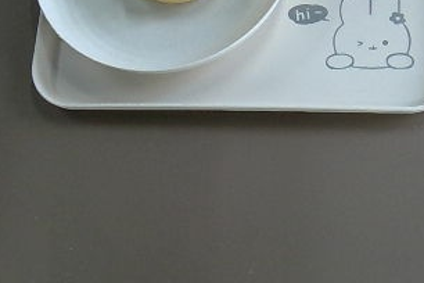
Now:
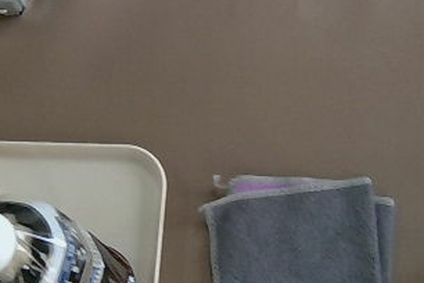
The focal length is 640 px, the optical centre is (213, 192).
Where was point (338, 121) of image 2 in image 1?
out of view
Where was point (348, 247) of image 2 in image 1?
out of view
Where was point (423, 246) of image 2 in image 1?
out of view
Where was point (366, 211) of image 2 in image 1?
out of view
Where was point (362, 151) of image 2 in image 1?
out of view
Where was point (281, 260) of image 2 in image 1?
out of view
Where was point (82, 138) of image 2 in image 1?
out of view
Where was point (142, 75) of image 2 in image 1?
out of view
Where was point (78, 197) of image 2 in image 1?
out of view
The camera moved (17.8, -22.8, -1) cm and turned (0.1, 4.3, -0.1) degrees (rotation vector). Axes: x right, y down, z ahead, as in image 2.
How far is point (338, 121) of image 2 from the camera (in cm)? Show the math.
In image 1: out of view, so can't triangulate
Depth ~ 50.2 cm
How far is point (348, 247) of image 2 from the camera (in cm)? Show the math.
In image 1: out of view, so can't triangulate
Depth ~ 46.8 cm
